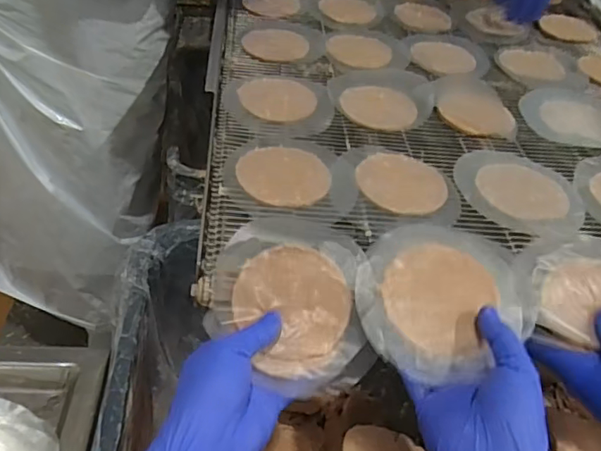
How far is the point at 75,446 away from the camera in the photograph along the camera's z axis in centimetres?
45.9

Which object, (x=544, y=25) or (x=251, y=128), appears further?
(x=544, y=25)

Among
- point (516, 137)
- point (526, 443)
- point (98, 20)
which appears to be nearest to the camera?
point (526, 443)

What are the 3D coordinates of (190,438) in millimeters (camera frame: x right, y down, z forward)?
(-63, 123, 296)

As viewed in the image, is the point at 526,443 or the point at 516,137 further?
the point at 516,137

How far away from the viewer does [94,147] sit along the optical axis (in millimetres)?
742

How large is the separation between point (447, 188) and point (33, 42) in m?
0.560

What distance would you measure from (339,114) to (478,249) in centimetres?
23.1

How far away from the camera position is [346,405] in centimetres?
65.8

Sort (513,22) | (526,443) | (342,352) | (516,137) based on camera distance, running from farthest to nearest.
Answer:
(513,22), (516,137), (342,352), (526,443)

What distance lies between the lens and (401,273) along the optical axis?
395 millimetres

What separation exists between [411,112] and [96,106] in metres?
0.429

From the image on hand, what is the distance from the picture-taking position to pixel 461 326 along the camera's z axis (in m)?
0.381

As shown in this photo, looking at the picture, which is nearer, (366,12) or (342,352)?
(342,352)

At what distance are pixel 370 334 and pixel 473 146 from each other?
306mm

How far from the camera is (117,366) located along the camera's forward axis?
508 millimetres

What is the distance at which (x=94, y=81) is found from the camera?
0.701 metres

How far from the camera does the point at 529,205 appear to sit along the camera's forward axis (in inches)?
19.76

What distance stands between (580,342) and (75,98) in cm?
65.1

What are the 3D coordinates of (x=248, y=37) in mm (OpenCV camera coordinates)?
(-70, -249, 688)

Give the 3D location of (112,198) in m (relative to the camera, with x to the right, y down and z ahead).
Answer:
(-0.302, -0.043, 0.819)

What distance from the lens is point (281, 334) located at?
382mm

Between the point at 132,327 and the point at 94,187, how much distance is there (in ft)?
1.100
